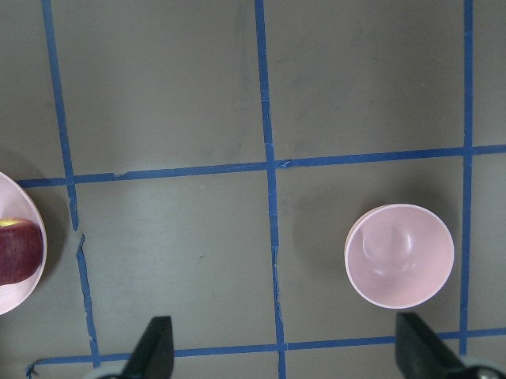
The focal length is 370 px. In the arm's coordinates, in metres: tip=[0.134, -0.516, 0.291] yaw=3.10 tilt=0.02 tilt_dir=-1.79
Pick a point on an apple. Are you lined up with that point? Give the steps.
Apple: pixel (21, 252)
Where the gripper would land: (266, 217)
Error right in the picture ≈ -0.263 m
Error up in the picture ≈ -0.022 m
Picture right, in the arm's axes = (cos(yaw), sin(yaw)) = (cos(3.10), sin(3.10)) = (-0.999, 0.042)
Picture up, in the arm's axes = (-sin(yaw), cos(yaw)) = (-0.042, -0.999)
Move = error right · picture right + error up · picture up = -0.263 · (-0.999, 0.042) + (-0.022) · (-0.042, -0.999) = (0.264, 0.011) m
New position = tip + move = (0.134, -0.516) + (0.264, 0.011) = (0.398, -0.505) m
Length of the move = √(0.264² + 0.011²) = 0.264 m
Lined up (within 0.02 m)? 0.264 ≥ 0.02, so no
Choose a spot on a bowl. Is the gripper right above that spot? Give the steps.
Bowl: pixel (399, 250)
Where the gripper would land: (266, 217)
Error right in the picture ≈ 0.162 m
Error up in the picture ≈ -0.045 m
Picture right, in the arm's axes = (cos(yaw), sin(yaw)) = (cos(3.10), sin(3.10)) = (-0.999, 0.042)
Picture up, in the arm's axes = (-sin(yaw), cos(yaw)) = (-0.042, -0.999)
Move = error right · picture right + error up · picture up = 0.162 · (-0.999, 0.042) + (-0.045) · (-0.042, -0.999) = (-0.160, 0.052) m
New position = tip + move = (0.134, -0.516) + (-0.160, 0.052) = (-0.026, -0.464) m
Length of the move = √((-0.160)² + 0.052²) = 0.168 m
Lined up (within 0.02 m)? 0.168 ≥ 0.02, so no
